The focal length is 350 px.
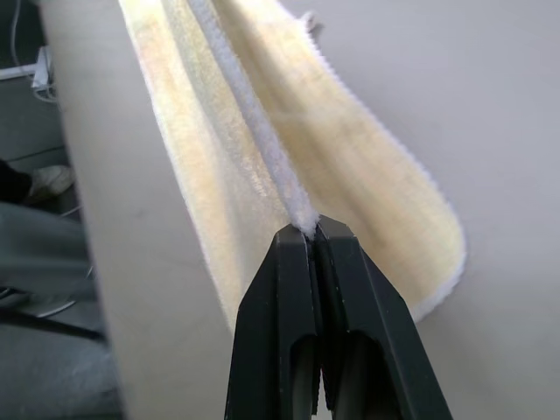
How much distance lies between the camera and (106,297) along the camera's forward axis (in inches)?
6.86

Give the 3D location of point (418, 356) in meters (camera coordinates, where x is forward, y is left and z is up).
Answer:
(0.057, -0.024, -0.025)

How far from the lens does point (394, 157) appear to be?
0.206 metres

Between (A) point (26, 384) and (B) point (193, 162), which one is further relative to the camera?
(A) point (26, 384)

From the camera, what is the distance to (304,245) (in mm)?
75

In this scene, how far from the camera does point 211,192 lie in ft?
0.587

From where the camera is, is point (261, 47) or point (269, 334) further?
point (261, 47)

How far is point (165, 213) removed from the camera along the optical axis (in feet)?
0.640

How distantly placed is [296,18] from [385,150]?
0.151m

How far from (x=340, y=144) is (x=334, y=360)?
167 millimetres

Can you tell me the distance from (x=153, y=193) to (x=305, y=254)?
0.153 meters

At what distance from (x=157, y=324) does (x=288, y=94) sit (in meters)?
0.162

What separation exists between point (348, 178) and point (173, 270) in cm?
10.9

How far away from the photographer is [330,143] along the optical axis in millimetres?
213

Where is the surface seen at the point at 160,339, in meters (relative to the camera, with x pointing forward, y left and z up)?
(0.161, 0.054, -0.061)

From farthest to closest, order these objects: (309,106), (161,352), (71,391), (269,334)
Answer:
(71,391) → (309,106) → (161,352) → (269,334)

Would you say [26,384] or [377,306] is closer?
[377,306]

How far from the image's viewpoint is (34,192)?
103.9 centimetres

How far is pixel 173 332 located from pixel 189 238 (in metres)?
0.049

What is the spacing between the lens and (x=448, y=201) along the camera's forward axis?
0.623 ft

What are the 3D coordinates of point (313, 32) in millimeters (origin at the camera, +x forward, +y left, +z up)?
(276, -31, 142)

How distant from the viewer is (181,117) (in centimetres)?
20.5

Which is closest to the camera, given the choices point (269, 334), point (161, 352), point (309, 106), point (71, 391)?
point (269, 334)
